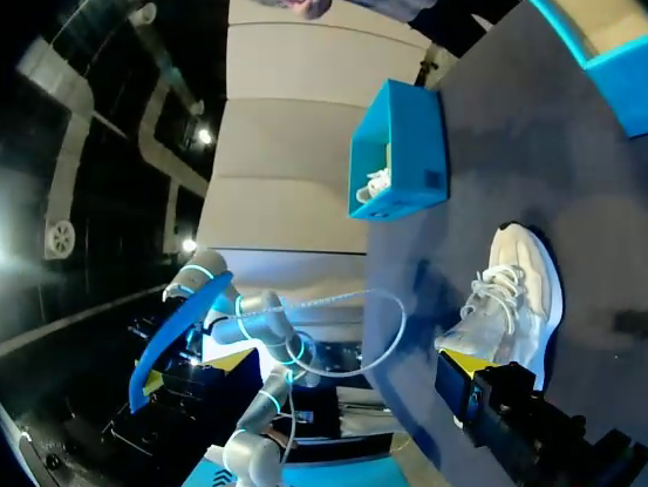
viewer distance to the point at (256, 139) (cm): 210
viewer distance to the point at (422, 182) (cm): 48
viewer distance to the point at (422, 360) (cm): 53
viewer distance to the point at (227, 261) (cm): 192
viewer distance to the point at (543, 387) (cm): 19
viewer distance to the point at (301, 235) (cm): 197
